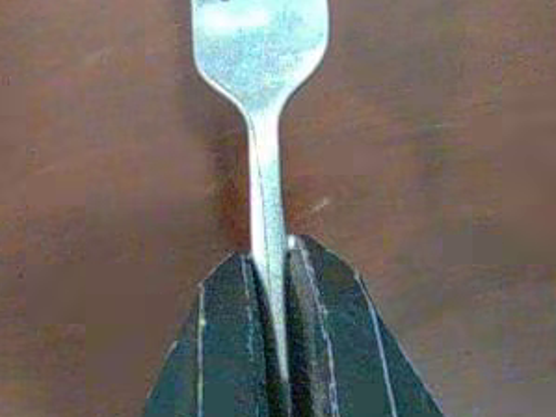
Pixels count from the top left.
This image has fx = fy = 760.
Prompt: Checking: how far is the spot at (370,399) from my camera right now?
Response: Maybe 0.076m.

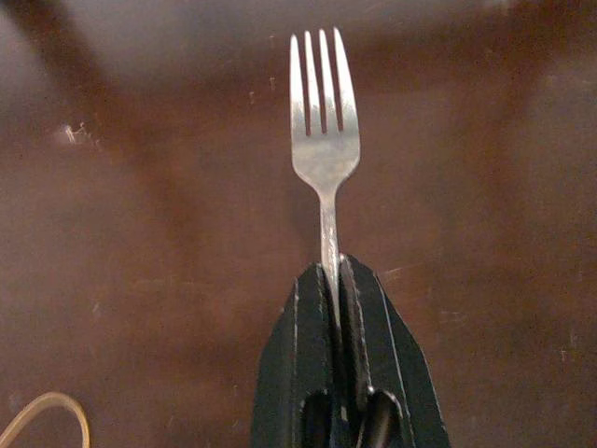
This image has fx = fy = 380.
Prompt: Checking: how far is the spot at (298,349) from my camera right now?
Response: Maybe 0.074m.

